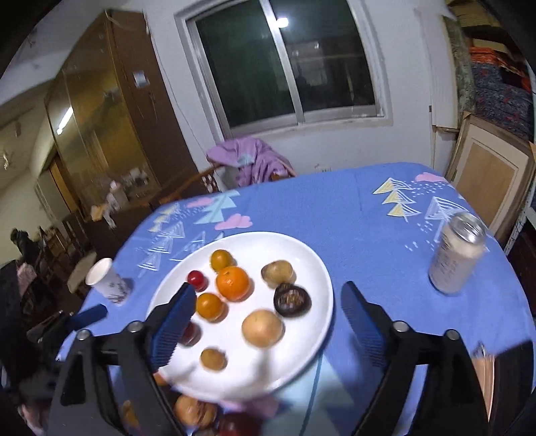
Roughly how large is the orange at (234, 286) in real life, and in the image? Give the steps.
Actual size: about 4.6 cm
Edges: (225, 267), (240, 298)
Apparent size = sqrt((240 - 225)^2 + (298 - 267)^2) = 34 px
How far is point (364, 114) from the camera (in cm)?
108.4
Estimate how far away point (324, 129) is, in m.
1.125
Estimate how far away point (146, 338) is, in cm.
6.4
